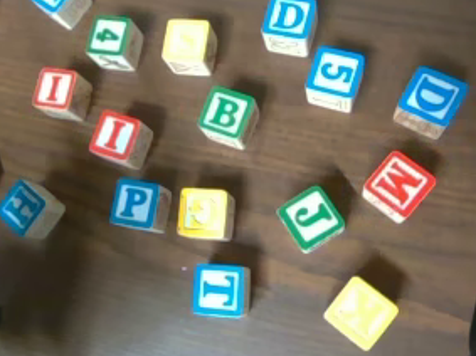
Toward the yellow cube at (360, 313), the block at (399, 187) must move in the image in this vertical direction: down.
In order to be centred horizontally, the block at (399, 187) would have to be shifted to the left.
